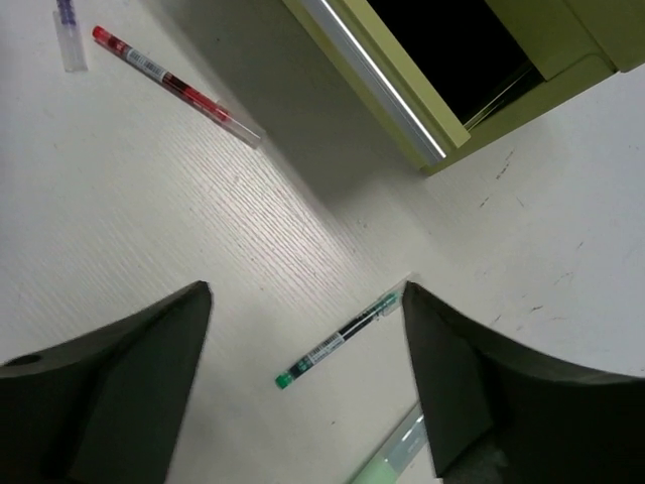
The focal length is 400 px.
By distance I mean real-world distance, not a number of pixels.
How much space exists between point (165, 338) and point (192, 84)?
0.830 feet

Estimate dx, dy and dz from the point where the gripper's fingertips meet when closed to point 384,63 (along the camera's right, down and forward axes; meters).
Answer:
(0.036, -0.105, 0.038)

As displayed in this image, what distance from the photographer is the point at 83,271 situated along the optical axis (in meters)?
0.271

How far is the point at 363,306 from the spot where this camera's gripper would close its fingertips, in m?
0.174

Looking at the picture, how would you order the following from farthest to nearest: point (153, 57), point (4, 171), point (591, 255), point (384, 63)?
point (591, 255), point (153, 57), point (4, 171), point (384, 63)

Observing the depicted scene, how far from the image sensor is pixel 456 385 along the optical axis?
3.64 inches

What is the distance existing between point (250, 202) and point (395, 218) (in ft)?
0.393

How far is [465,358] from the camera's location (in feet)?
0.283

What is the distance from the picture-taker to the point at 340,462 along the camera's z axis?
0.979 feet

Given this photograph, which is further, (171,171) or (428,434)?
(171,171)

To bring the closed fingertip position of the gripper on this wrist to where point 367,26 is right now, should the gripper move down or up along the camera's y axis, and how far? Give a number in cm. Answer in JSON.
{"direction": "up", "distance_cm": 12.0}

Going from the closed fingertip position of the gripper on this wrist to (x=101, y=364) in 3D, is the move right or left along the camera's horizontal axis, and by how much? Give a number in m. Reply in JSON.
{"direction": "left", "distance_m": 0.037}

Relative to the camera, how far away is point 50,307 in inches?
10.40

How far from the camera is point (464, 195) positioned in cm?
34.8

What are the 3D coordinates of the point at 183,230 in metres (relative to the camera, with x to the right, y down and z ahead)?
(-0.102, -0.013, 0.290)

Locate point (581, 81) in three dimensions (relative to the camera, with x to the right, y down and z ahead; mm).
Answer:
(123, -80, 186)

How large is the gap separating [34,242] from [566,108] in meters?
0.473

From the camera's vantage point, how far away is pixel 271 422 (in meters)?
0.290

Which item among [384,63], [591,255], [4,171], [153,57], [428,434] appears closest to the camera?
[428,434]

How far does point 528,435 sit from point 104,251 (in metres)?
0.285

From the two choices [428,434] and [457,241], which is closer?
[428,434]

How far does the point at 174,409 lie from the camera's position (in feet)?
0.377

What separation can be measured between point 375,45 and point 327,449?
27.3 cm

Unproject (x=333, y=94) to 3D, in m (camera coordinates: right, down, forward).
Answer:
(0.009, -0.128, 0.328)

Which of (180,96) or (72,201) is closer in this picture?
(72,201)

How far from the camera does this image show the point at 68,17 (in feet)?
0.923
